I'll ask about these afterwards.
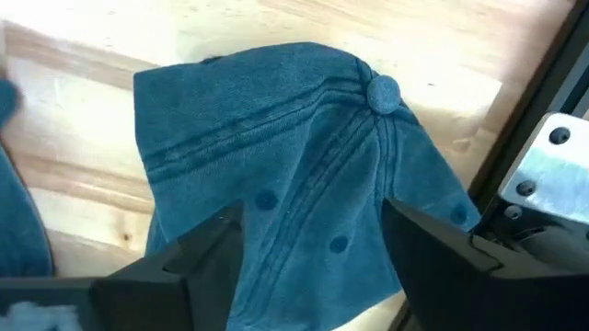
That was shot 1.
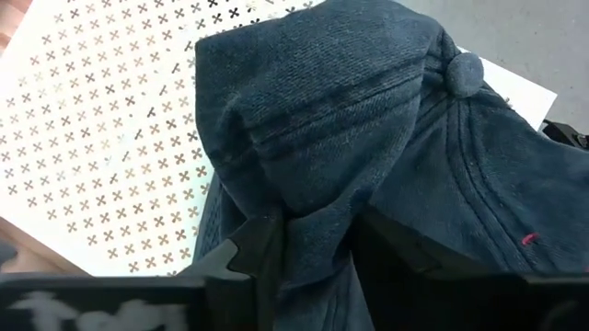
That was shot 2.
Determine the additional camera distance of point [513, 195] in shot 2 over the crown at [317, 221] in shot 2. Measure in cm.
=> 4.0 cm
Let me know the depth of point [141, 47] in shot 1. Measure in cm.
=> 16.6 cm
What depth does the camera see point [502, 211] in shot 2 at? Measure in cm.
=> 13.3 cm
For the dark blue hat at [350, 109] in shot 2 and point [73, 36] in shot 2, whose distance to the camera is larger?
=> point [73, 36] in shot 2
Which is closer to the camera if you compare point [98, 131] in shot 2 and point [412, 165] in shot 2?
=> point [412, 165] in shot 2
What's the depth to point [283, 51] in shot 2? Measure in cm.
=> 9.6 cm
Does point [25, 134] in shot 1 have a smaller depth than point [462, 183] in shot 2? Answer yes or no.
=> no
